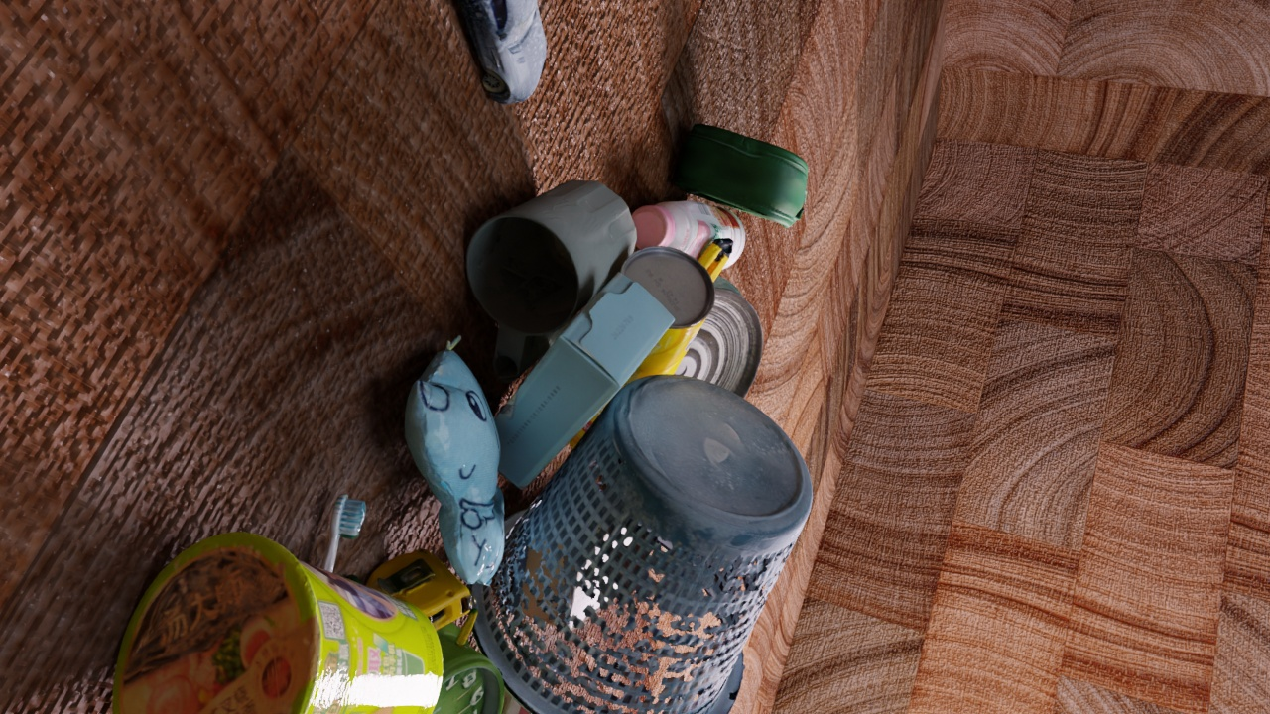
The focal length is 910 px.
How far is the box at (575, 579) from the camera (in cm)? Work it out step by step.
Edge pixels: (502, 568), (639, 568)
Physical size across the line of sight ~ 12.6 cm
Apparent size = 639 - 502 = 137 px
Distance from the camera = focal length * physical size / apparent size = 910 * 12.6 / 137 = 83.7 cm
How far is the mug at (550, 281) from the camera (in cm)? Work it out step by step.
Edge pixels: (630, 212), (493, 363)
Physical size across the line of sight ~ 14.3 cm
Apparent size = sqrt((630 - 493)**2 + (363 - 212)**2) = 204 px
Distance from the camera = focal length * physical size / apparent size = 910 * 14.3 / 204 = 63.8 cm
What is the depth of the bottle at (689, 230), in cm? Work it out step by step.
Edge pixels: (632, 217), (745, 241)
Physical size across the line of sight ~ 11.3 cm
Apparent size = sqrt((745 - 632)**2 + (241 - 217)**2) = 116 px
Distance from the camera = focal length * physical size / apparent size = 910 * 11.3 / 116 = 88.6 cm
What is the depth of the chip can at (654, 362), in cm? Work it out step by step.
Edge pixels: (720, 239), (576, 445)
Physical size across the line of sight ~ 19.5 cm
Apparent size = sqrt((720 - 576)**2 + (445 - 239)**2) = 251 px
Distance from the camera = focal length * physical size / apparent size = 910 * 19.5 / 251 = 70.7 cm
